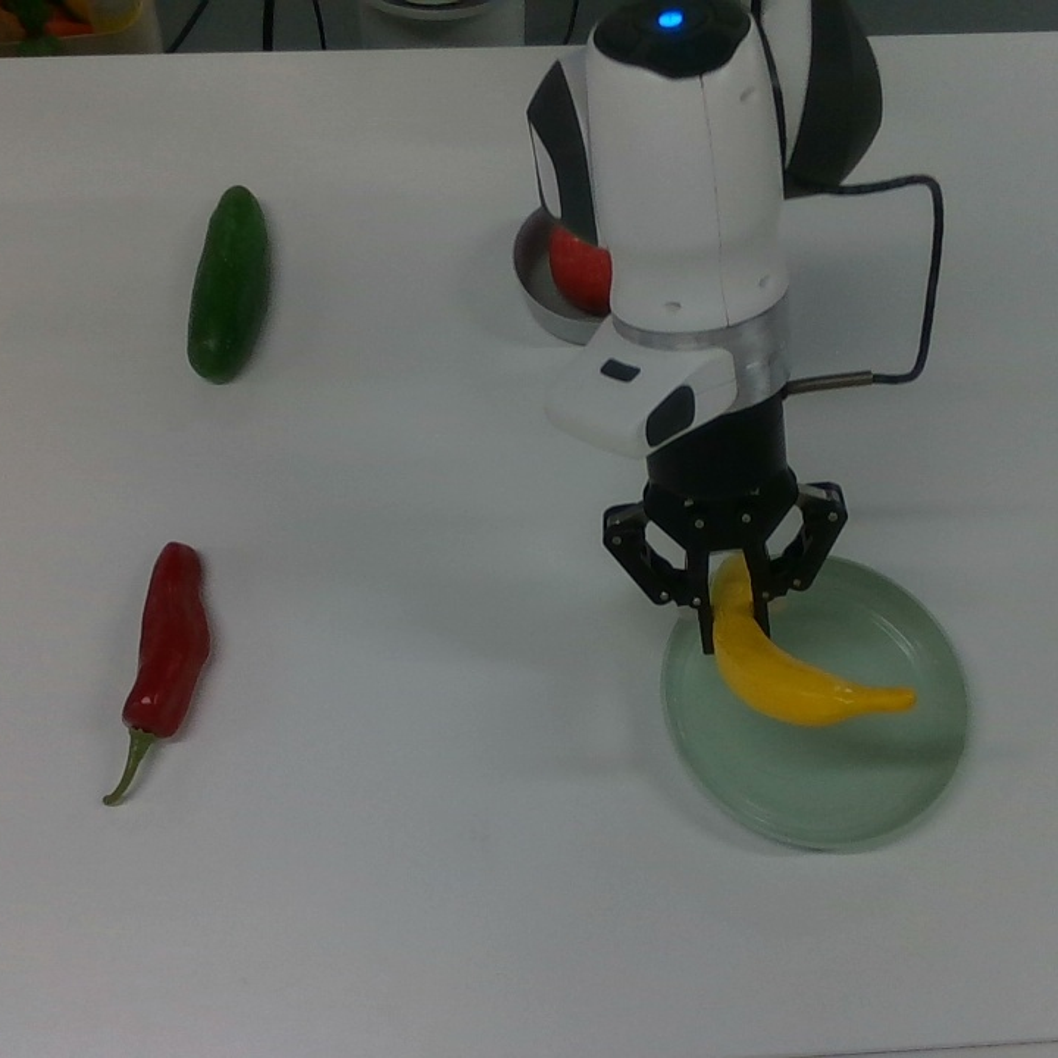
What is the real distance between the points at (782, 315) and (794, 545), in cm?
16.3
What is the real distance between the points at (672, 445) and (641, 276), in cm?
9.6
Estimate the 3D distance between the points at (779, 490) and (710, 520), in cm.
4.1
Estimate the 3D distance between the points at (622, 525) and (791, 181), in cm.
20.3
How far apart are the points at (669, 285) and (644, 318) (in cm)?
2.3
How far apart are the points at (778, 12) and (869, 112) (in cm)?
6.8
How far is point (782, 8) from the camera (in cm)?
65.5
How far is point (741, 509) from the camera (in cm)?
70.6
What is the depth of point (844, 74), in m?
0.650
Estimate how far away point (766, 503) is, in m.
0.706
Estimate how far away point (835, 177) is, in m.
0.685
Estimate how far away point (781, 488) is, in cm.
70.0
